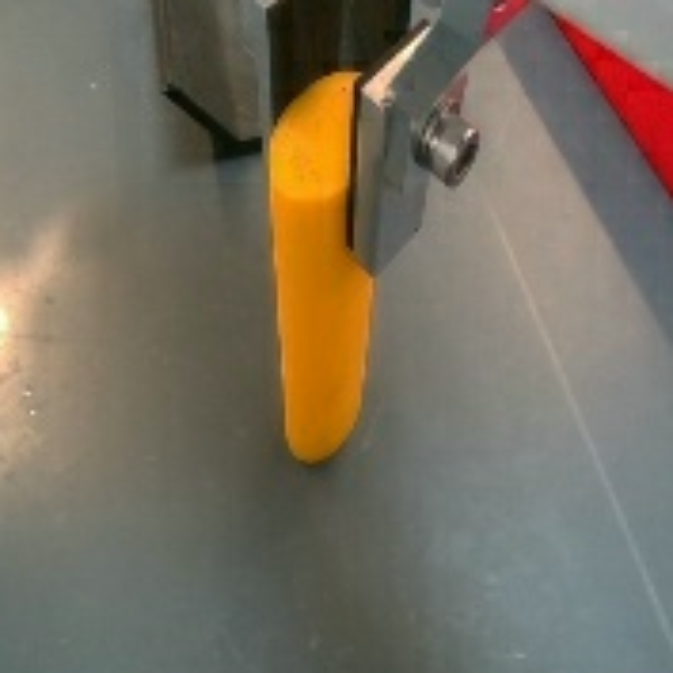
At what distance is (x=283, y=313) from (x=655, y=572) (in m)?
0.134

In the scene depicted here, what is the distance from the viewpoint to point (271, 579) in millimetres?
191

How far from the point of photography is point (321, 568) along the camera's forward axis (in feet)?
0.631

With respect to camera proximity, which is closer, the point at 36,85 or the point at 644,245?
the point at 644,245

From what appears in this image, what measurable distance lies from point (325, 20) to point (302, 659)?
0.137 meters

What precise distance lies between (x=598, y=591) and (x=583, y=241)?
0.109 m

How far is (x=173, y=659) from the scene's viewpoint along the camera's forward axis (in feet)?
0.591

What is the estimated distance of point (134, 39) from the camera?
0.995 ft

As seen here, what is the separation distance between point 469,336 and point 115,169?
0.166 meters

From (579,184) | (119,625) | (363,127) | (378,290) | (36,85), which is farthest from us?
(36,85)

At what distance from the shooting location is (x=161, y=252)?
245 mm

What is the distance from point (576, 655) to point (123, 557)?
0.143 m

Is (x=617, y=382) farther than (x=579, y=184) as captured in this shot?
No

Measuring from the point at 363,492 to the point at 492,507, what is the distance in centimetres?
4.3

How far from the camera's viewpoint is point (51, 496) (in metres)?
0.200

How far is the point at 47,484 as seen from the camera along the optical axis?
0.663 feet

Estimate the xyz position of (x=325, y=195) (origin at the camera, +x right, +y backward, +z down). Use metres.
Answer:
(-0.003, -0.135, -0.024)

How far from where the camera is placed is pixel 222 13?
302mm

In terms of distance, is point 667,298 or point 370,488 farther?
point 667,298

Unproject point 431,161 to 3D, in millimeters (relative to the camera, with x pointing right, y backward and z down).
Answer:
(18, -116, -26)

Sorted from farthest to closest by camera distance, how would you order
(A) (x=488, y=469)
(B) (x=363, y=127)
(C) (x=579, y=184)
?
(C) (x=579, y=184) → (A) (x=488, y=469) → (B) (x=363, y=127)

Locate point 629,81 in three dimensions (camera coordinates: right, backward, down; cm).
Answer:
(13.3, -27.1, -8.7)

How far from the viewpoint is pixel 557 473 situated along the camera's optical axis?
0.207 meters
